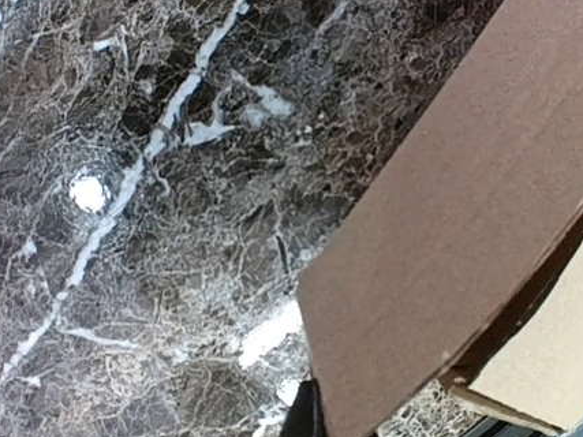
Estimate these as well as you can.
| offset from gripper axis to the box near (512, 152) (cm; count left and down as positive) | -3, -6 |
